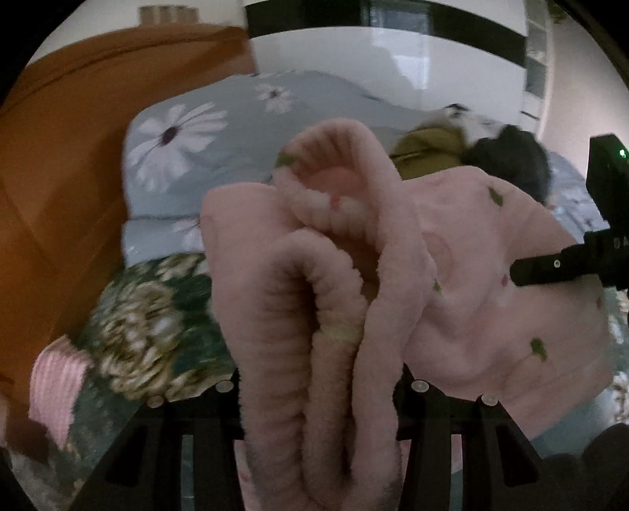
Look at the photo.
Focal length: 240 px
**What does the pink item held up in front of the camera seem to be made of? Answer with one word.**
Fleece

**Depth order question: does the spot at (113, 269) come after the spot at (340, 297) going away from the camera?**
yes

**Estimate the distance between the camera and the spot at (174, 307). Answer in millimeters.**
282 mm

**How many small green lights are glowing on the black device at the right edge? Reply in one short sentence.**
There is one small green light glowing on it.

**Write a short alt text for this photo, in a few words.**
Gripper holding fuzzy pink clothing over a bed

